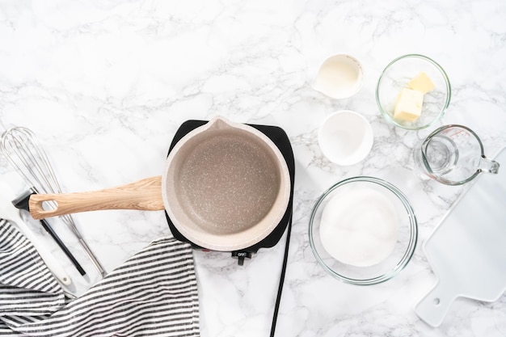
From the lens, the black portable induction cooktop is about 35 in away.
Of the two objects, the small saucepan and the glass measuring cup, the larger is the small saucepan.
The estimated depth of the small saucepan from the camera is 35 in.
The width across the small saucepan works out to 7 in.
The black portable induction cooktop has a width of 7 in.
